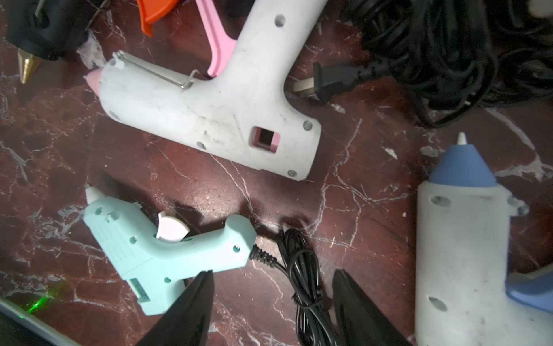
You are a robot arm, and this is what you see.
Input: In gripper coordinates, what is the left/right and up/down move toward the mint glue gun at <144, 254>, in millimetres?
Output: Left 98 mm, then down 32 mm.
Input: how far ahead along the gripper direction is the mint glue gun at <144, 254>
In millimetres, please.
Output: 43 mm.
